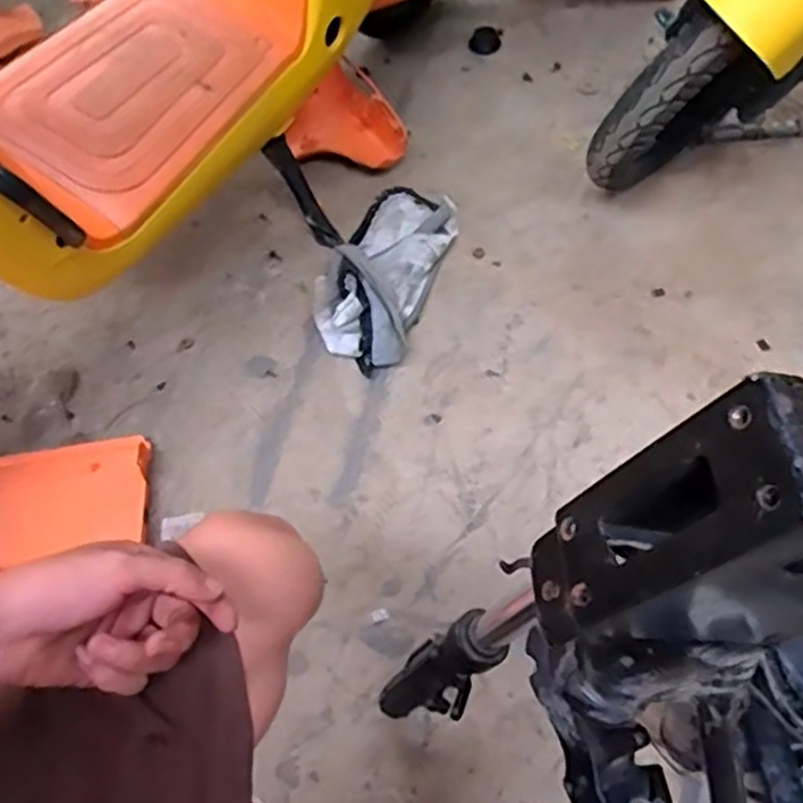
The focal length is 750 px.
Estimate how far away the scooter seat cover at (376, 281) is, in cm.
102.0
